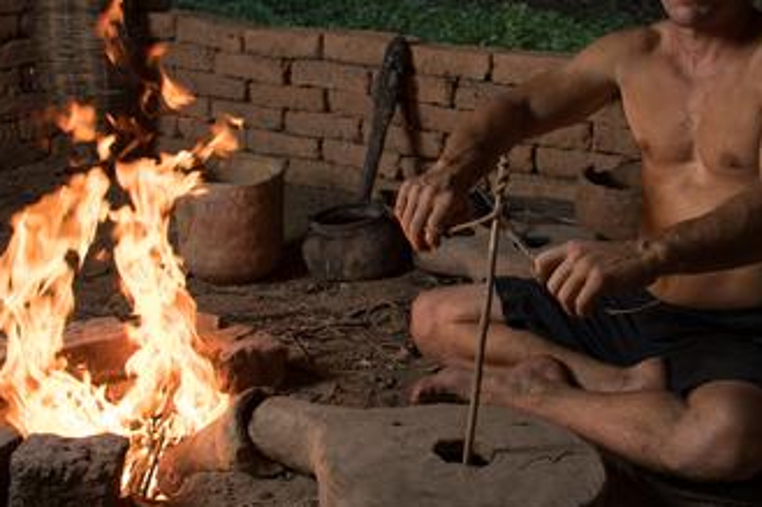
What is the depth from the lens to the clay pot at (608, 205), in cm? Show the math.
Edges: (620, 161), (620, 239)
Real span across the view ≈ 30.0 cm
Span in pixels = 239 - 161 = 78 px
Focal length ≈ 1250 px
Distance = focal length · real span / span in pixels = 1250 · 30.0 / 78 = 480.8 cm
